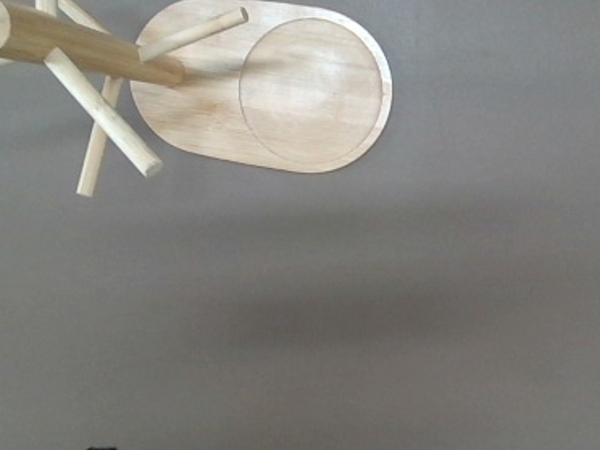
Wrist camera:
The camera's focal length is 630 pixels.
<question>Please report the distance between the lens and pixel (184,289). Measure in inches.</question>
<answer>22.5 inches</answer>
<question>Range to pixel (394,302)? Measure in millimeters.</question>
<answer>561 millimeters</answer>
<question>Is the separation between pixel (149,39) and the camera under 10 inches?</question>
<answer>No</answer>
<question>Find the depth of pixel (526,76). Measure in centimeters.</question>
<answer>51.8 centimeters</answer>
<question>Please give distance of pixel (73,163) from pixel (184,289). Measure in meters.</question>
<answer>0.146 meters</answer>
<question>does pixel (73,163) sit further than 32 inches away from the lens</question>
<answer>No</answer>
